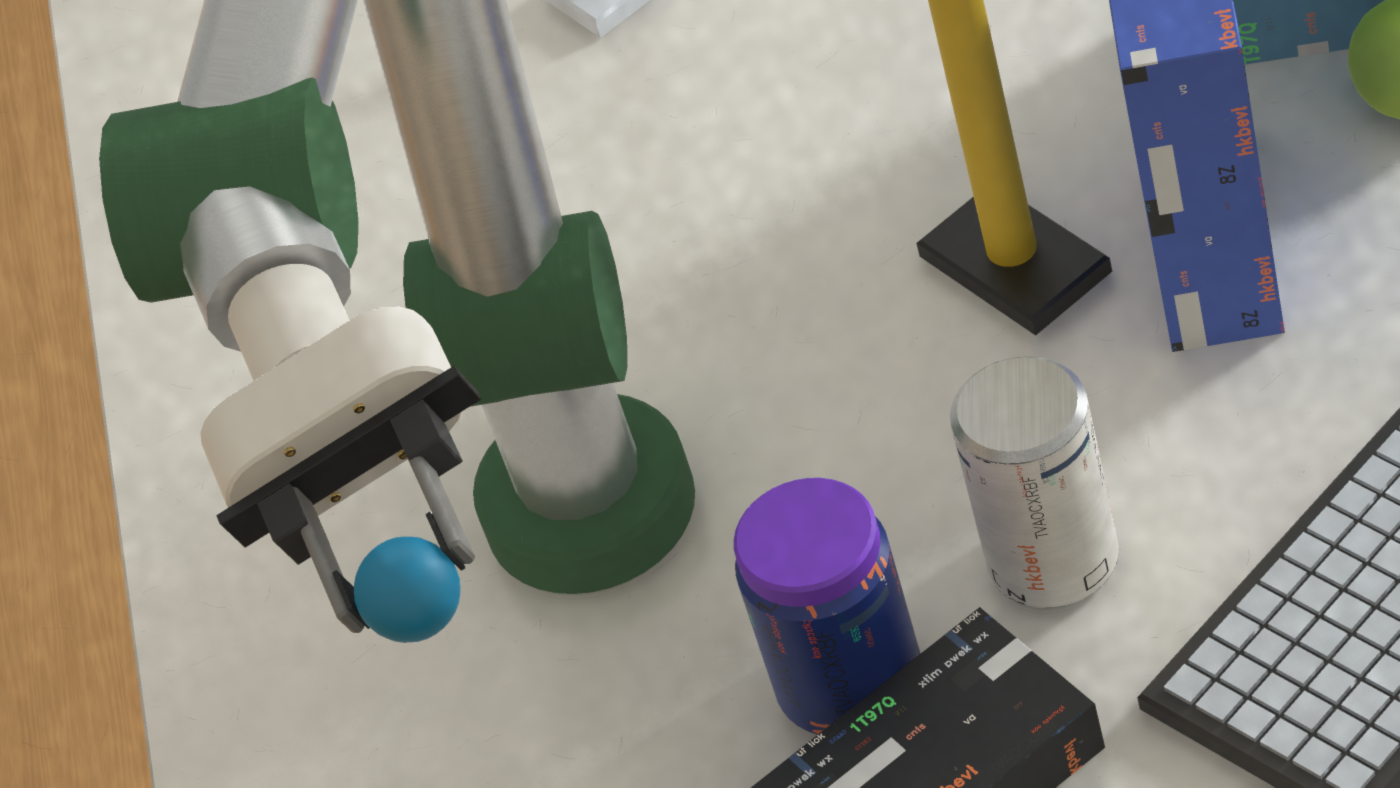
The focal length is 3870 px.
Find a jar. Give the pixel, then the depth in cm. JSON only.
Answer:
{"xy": [821, 598], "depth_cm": 180.2}

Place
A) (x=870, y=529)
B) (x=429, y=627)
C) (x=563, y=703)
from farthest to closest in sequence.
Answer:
(x=563, y=703) → (x=870, y=529) → (x=429, y=627)

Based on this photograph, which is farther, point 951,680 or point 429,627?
point 951,680

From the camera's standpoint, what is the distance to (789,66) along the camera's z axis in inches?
86.54

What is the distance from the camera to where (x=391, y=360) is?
158.4 centimetres

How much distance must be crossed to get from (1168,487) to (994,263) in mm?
174

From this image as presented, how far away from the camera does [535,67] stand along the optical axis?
224.2 cm

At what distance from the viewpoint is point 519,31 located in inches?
89.18

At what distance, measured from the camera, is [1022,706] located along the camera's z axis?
1.829 m

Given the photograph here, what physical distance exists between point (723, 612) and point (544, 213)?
0.237 m

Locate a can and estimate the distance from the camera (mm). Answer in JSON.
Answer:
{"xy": [1035, 481], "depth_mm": 1832}

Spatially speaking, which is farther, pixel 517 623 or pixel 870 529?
pixel 517 623

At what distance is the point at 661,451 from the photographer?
1984mm

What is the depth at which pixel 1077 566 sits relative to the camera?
1885mm

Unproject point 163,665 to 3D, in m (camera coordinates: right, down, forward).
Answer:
(-0.278, 0.141, 2.009)

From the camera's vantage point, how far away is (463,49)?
1.798 m

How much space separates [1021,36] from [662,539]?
0.396 metres

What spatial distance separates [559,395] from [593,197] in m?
0.287

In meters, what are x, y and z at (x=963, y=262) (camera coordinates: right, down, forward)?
(0.140, -0.070, 2.052)
